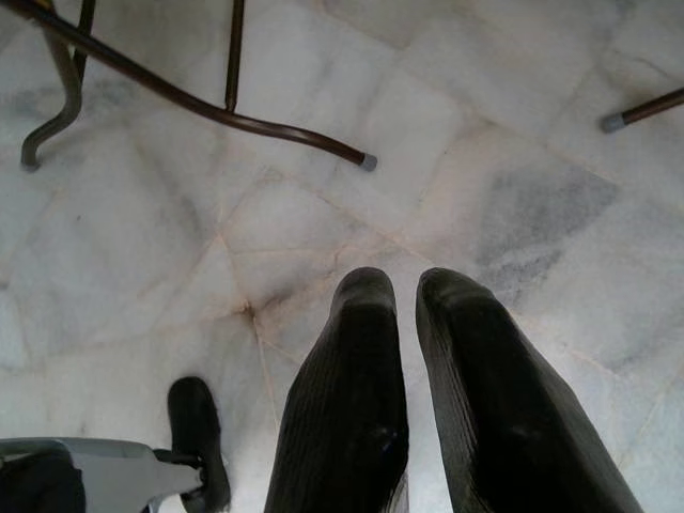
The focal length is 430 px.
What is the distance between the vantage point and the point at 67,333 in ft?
2.383

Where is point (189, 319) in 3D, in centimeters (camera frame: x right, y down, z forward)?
(-24.8, 11.1, 70.0)

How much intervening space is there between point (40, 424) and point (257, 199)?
1.668 ft

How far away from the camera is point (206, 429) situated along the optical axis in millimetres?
627

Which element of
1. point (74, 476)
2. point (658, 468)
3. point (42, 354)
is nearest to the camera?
point (74, 476)

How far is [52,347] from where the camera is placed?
72.4 centimetres

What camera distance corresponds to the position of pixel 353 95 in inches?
29.96

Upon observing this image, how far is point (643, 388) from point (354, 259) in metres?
0.450

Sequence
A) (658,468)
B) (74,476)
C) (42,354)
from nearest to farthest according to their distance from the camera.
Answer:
(74,476) < (658,468) < (42,354)

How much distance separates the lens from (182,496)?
0.552 metres

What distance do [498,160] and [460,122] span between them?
0.305ft

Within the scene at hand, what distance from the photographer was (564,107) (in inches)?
27.97

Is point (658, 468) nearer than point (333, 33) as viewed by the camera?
Yes

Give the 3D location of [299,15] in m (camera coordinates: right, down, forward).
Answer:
(-0.082, -0.447, 0.821)

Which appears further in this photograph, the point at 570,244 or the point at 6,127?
the point at 6,127

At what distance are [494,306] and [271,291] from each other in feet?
2.092

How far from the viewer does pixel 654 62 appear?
0.713m

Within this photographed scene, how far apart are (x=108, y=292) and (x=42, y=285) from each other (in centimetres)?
13.0

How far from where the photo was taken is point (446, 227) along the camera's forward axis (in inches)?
26.96

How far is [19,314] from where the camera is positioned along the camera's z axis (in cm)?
74.7

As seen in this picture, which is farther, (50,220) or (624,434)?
(50,220)

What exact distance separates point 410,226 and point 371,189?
89 mm

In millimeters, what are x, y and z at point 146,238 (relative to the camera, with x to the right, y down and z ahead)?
(-337, -20, 743)
